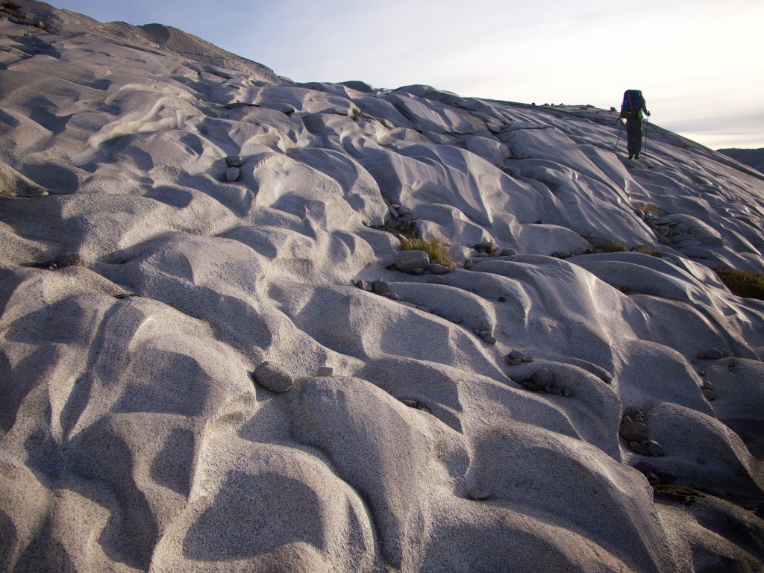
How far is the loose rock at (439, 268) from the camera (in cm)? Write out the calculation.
Opposite edges: (429, 266), (450, 270)
True span ≈ 21.6 cm
Span in the image = √((450 − 429)² + (270 − 266)²) = 21 px
Focal length ≈ 480 px
Depth = focal length × true span ÷ span in the image = 480 × 21.6 ÷ 21 = 493.7 cm
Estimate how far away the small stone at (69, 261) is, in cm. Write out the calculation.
Opposite edges: (53, 263), (81, 258)
True span ≈ 18.6 cm
Span in the image = √((81 − 53)² + (263 − 258)²) = 28 px
Depth = focal length × true span ÷ span in the image = 480 × 18.6 ÷ 28 = 318.9 cm
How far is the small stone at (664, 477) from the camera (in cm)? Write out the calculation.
Opposite edges: (651, 475), (675, 482)
True span ≈ 16.6 cm
Span in the image = √((675 − 651)² + (482 − 475)²) = 25 px
Depth = focal length × true span ÷ span in the image = 480 × 16.6 ÷ 25 = 318.7 cm
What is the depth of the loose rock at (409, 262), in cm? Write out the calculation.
Opposite edges: (393, 262), (429, 262)
True span ≈ 37.1 cm
Span in the image = 429 − 393 = 36 px
Depth = focal length × true span ÷ span in the image = 480 × 37.1 ÷ 36 = 494.7 cm
